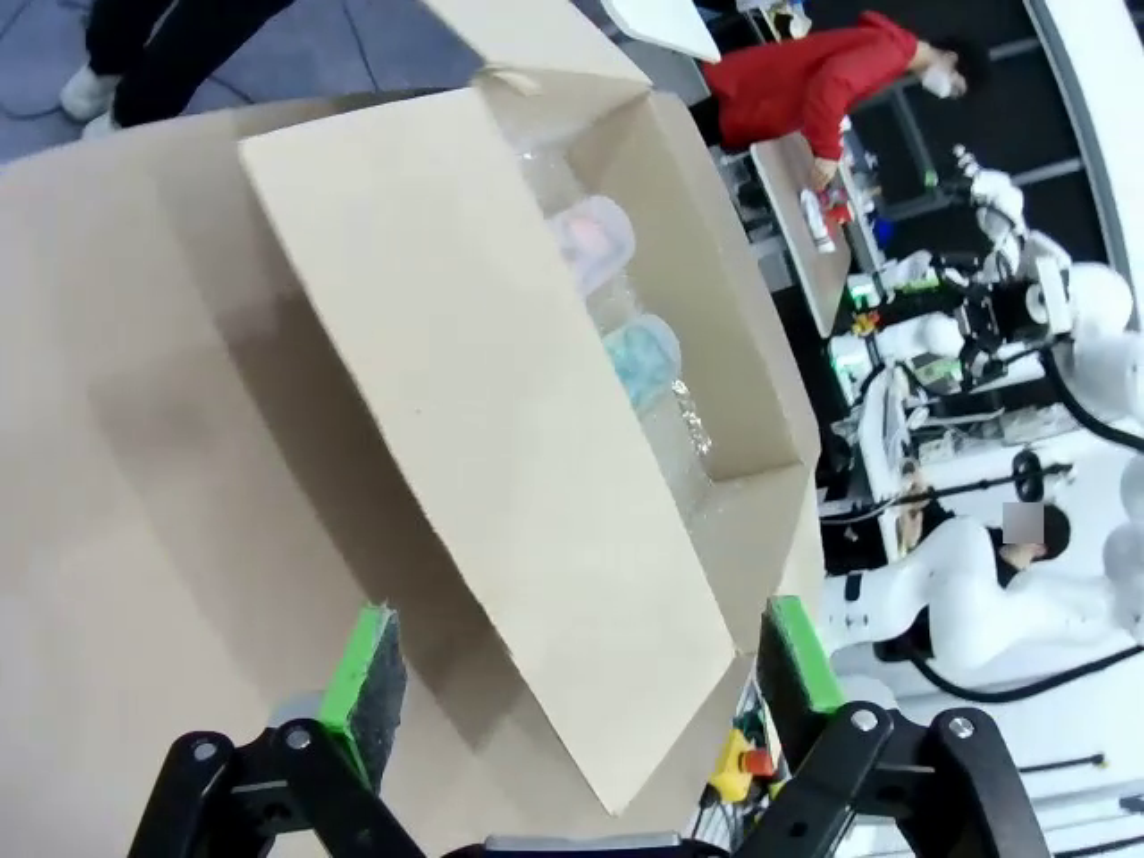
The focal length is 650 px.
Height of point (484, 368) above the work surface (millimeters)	86
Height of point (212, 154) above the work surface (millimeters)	0
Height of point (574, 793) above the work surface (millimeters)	0
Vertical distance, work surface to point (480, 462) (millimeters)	83
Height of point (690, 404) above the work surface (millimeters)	17
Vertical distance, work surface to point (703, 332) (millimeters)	53
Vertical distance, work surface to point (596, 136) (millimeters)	38
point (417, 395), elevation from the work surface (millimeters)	80
